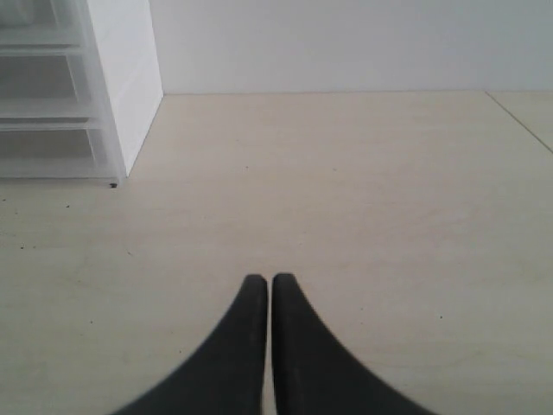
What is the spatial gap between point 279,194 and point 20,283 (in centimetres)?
24.6

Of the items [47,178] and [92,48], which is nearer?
[92,48]

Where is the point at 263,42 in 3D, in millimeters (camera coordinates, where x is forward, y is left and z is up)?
(623, 18, 214)

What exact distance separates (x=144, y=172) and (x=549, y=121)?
55.1 cm

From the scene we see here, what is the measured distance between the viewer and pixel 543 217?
42.4 cm

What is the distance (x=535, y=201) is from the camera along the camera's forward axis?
445 mm

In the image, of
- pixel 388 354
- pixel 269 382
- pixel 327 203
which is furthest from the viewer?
pixel 327 203

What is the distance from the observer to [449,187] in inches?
18.37

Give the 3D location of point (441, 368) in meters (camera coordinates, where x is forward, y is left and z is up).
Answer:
(0.291, -0.113, -0.121)

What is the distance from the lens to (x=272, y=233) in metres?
0.40

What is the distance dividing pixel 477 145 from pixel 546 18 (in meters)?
0.24

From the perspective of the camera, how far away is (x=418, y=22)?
611 millimetres

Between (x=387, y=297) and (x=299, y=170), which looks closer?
(x=387, y=297)

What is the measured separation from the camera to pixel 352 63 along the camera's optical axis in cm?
64.5

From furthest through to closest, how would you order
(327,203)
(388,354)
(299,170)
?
1. (299,170)
2. (327,203)
3. (388,354)

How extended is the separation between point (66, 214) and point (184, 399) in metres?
0.41

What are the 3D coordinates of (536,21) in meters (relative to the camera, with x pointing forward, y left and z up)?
(0.614, -0.373, 0.241)

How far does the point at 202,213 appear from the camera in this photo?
42.7 cm

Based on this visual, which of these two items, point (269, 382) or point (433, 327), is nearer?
point (269, 382)

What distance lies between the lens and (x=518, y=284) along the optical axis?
0.35 m

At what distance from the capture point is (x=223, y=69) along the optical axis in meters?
0.65

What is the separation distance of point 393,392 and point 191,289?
298mm

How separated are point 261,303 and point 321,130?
19.41 inches
